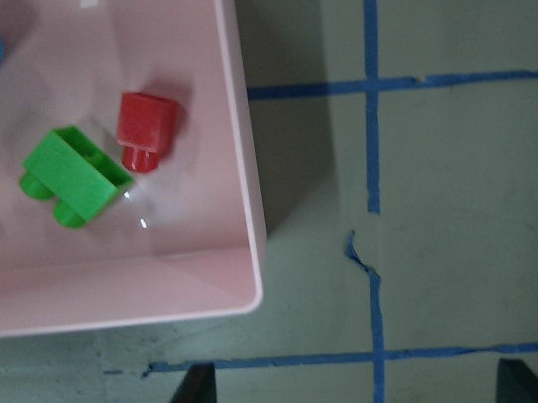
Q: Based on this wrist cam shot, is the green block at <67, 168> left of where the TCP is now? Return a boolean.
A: true
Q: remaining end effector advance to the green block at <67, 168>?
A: 18.1 centimeters
